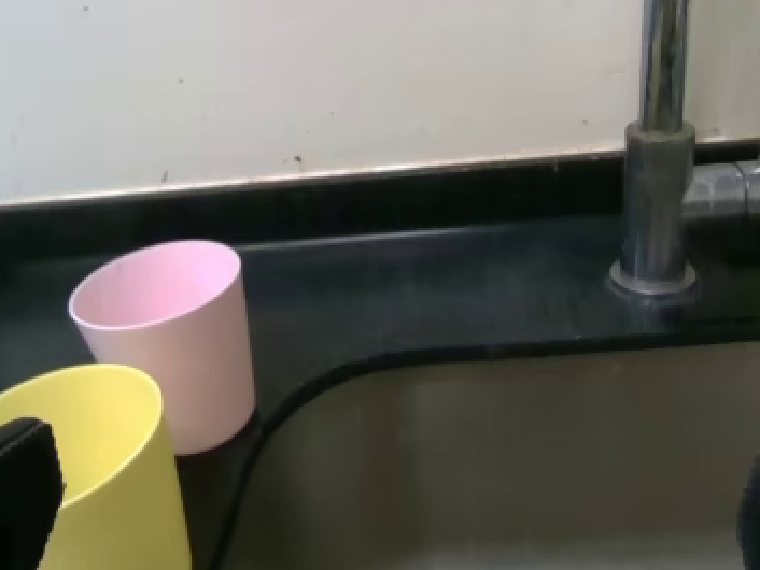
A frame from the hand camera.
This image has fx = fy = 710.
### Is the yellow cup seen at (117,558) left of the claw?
yes

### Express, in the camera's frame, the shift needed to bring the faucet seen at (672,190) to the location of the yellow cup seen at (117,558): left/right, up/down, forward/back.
left: 23.6 cm, down: 12.3 cm and back: 16.4 cm

